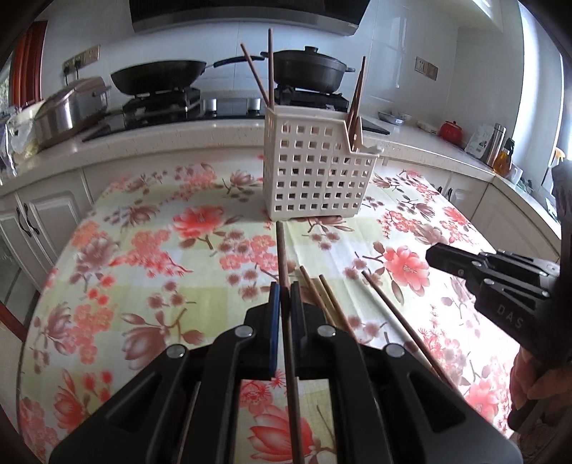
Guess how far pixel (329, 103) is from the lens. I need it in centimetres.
55.7 centimeters.
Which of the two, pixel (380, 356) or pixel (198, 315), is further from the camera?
Pixel (198, 315).
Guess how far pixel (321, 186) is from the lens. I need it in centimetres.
28.5 centimeters.
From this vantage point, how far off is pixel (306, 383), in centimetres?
15.0 centimeters.
